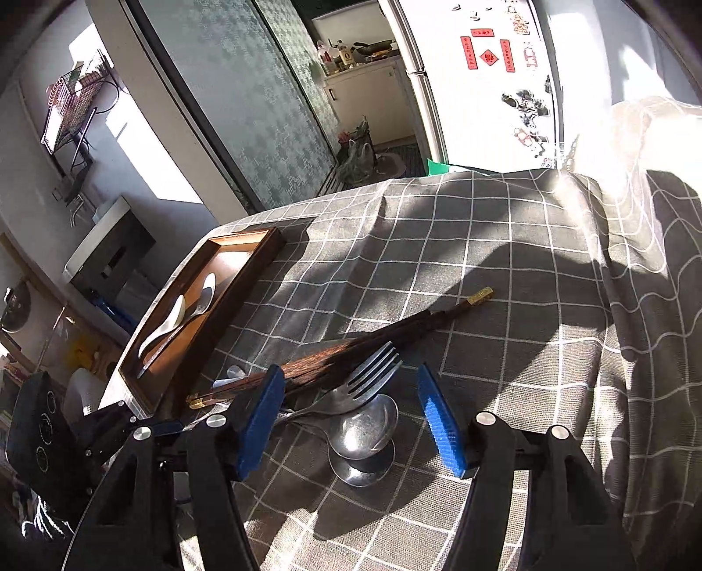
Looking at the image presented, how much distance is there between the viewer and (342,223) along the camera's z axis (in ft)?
1.024

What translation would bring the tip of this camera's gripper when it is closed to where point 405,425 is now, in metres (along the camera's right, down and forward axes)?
(0.033, 0.044, 0.023)

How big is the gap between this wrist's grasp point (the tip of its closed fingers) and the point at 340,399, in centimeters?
5.0

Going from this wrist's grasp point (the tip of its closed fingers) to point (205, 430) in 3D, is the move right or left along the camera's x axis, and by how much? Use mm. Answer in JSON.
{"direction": "left", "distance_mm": 46}

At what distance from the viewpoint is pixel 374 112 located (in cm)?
166.9

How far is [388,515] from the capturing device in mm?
117

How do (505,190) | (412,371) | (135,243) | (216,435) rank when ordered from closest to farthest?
1. (216,435)
2. (412,371)
3. (505,190)
4. (135,243)

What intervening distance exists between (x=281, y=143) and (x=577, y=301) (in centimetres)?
134.2

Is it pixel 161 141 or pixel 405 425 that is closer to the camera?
pixel 405 425

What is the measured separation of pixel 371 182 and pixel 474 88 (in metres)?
1.114

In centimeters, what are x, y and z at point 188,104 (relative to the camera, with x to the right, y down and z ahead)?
(-54.7, -64.7, 61.3)

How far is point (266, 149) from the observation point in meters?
1.032

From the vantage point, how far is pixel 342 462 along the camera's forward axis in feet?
0.474

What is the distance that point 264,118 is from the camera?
3.323 feet

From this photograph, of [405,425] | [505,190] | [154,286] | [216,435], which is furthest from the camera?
[154,286]

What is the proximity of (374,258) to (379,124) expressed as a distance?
6.418 feet

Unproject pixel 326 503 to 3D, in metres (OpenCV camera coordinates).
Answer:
(-0.015, 0.131, 0.133)

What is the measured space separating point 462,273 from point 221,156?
0.931m

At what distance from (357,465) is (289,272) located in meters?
0.219

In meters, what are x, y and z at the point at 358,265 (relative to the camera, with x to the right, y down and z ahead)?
(0.008, -0.029, 0.258)

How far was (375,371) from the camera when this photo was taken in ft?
0.552

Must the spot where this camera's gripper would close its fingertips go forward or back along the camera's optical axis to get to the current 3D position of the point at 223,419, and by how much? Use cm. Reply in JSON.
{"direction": "back", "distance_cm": 5.5}

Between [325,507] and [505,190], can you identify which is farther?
[505,190]

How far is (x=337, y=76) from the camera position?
4.879 ft

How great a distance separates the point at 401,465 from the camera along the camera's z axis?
5.32 inches

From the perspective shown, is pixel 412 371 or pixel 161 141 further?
pixel 161 141

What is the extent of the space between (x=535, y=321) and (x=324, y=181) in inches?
62.36
